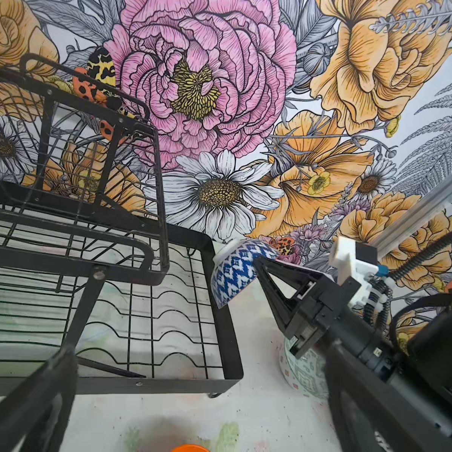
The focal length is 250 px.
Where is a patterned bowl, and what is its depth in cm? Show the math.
Location: (232, 275)
Edge pixels: (211, 290), (261, 240)
Apparent size = √((261 - 211)² + (290 - 240)²) = 71 px
Actual size ≈ 9.6 cm
Distance from the camera = focal length · actual size / apparent size = 250 · 9.6 / 71 = 33.8 cm
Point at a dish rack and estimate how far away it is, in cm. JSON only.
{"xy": [142, 327], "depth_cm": 41.5}
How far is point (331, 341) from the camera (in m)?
0.25
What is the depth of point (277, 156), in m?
0.58
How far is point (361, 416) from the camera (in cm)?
8.2
